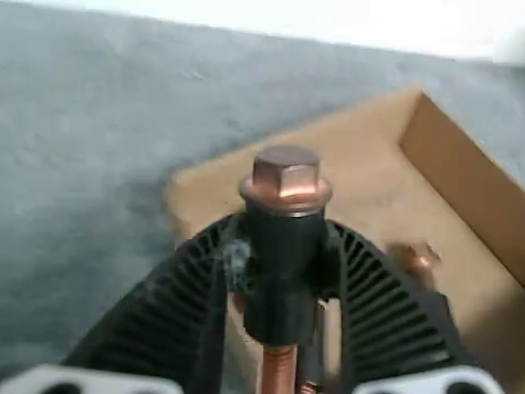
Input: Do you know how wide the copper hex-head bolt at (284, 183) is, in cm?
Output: 1.8 centimetres.
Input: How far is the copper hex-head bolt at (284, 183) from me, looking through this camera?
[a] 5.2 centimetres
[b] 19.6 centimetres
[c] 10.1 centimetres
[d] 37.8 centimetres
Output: c
